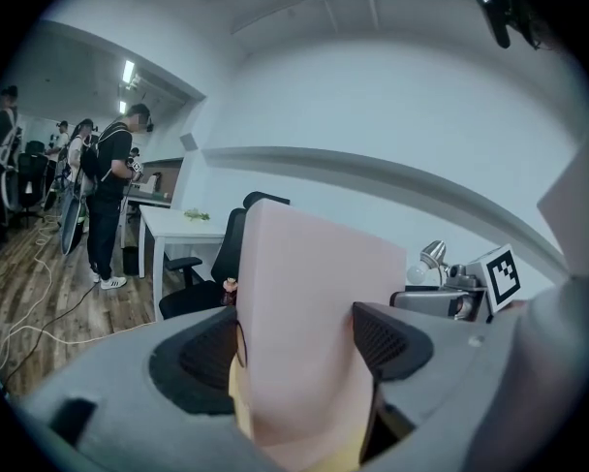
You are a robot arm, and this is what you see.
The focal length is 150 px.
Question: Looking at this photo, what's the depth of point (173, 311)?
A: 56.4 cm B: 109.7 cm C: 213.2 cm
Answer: A

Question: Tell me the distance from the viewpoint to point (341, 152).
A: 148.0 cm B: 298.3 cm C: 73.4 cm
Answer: C

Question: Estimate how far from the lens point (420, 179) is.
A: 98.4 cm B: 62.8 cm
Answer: B

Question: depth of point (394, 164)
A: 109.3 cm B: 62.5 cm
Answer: B

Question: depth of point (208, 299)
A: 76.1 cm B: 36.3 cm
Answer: A

